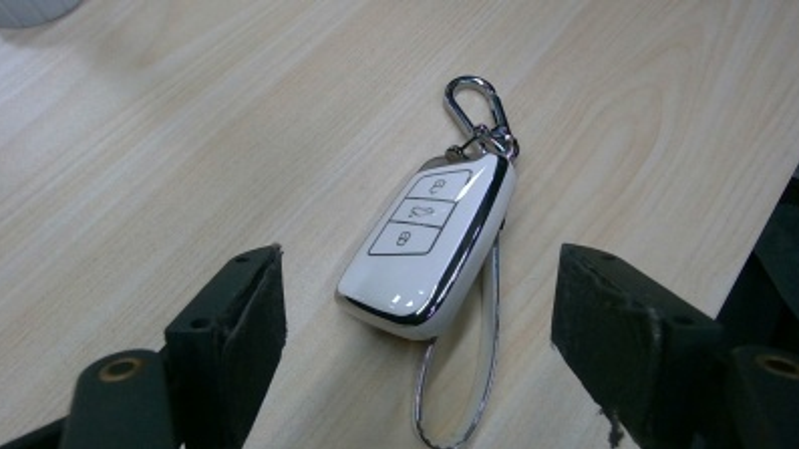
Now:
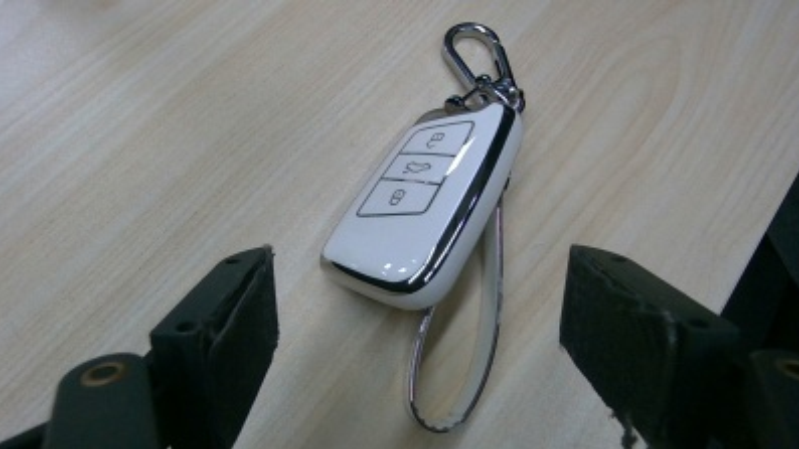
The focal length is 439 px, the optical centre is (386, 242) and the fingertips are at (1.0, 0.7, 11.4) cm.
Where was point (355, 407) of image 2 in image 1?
[366, 429]
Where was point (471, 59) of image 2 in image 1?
[470, 109]
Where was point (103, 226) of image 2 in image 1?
[141, 263]
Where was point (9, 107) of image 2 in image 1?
[59, 158]
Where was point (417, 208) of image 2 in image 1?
[422, 249]
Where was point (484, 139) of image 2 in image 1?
[480, 186]
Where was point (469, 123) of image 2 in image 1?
[467, 172]
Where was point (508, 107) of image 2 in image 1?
[502, 157]
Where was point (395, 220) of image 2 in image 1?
[402, 259]
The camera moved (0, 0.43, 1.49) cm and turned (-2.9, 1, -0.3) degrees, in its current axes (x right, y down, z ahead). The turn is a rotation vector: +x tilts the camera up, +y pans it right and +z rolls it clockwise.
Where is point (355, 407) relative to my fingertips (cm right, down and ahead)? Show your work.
Match in image 1: (366, 429)
Lens distortion: small
Corrected for the turn = (366, 429) rotated by (2.9, -1, 0.3) degrees = (358, 403)
Disparity in y = 403 − 407 = -4 px, too small to triangulate
Depth by eye ≈ 12.5 cm
Right of the camera = (x − centre x) × depth / focal length = (355 − 386) × 12.5 / 439 = -0.9 cm
Down from the camera = (y − centre y) × depth / focal length = (407 − 242) × 12.5 / 439 = 4.7 cm
Offset = (right, down, depth) − fingertips = (-0.9, 4.7, 12.5) − (1.0, 0.7, 11.4) = (-1.9, 4.0, 1.1) cm
Between the fingers? no
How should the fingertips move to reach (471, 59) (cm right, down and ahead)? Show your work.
Match in image 1: (470, 109)
Lens distortion: small
Corrected for the turn = (470, 109) rotated by (2.9, -1, 0.3) degrees = (464, 85)
Disparity in y = 85 − 59 = 26 px
Pixels from centre = 85 − 242 = -157 px
Depth = (focal length × move down − pixels from centre × move ahead) / disparity = (439 × 0.43 − (-157) × 1.49) / 26 = (188.77 − (-233.93)) / 26 = 422.7 / 26 = 16.3 cm
Right of the camera = (x − centre x) × depth / focal length = (471 − 386) × 16.3 / 439 = 3.2 cm
Down from the camera = (y − centre y) × depth / focal length = (59 − 242) × 16.3 / 439 = -6.8 cm
Offset = (right, down, depth) − fingertips = (3.2, -6.8, 16.3) − (1.0, 0.7, 11.4) = (2.2, -7.5, 4.9) cm
Between the fingers? no
